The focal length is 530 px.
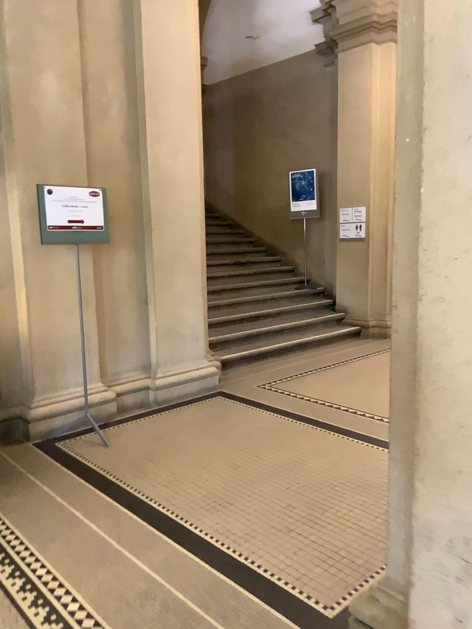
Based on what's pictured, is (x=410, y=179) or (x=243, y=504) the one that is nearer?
(x=410, y=179)

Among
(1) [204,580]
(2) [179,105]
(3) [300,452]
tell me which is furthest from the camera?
(2) [179,105]

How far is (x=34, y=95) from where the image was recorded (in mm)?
3721

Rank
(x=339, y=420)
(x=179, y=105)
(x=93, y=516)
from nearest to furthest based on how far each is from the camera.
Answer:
(x=93, y=516) → (x=339, y=420) → (x=179, y=105)

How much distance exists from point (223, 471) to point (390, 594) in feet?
5.39

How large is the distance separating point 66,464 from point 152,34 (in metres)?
3.41

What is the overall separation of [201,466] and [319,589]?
51.8 inches

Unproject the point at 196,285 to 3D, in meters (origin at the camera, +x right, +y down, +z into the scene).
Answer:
(-0.37, -0.26, 4.86)

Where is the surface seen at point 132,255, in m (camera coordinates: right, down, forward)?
(-0.89, -0.49, 4.49)

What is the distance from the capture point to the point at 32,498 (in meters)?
2.97

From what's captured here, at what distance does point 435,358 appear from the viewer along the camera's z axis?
1.34 m

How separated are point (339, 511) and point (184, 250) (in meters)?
2.71

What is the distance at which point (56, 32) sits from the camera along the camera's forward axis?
377 cm

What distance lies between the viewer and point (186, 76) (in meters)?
4.46

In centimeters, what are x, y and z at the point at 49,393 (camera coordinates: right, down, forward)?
(-142, 61, 398)

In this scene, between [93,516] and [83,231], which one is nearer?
[93,516]

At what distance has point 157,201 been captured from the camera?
14.7 feet

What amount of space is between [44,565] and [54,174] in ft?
8.76

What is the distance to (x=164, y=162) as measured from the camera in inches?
177

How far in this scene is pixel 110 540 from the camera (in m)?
2.52

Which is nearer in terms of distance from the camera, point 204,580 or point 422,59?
point 422,59

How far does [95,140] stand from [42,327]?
4.97 feet

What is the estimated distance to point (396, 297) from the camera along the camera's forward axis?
165 centimetres
